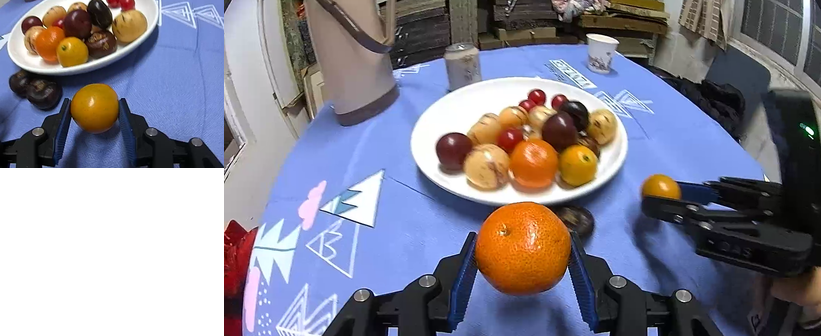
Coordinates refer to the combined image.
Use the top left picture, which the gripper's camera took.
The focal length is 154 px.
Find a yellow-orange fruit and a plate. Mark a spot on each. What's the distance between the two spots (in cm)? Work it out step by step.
Yellow-orange fruit: pixel (95, 107), depth ≈ 10.1 cm
Plate: pixel (149, 0), depth ≈ 22.7 cm
Offset across the image ≈ 16.3 cm
Depth offset = 22.7 - 10.1 = 12.6 cm
Distance = √(offset across the image² + depth offset²) = √(16.3² + 12.6²) = 20.6 cm
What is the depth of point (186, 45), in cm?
18.4
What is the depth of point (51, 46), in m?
0.186
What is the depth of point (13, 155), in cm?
6.2
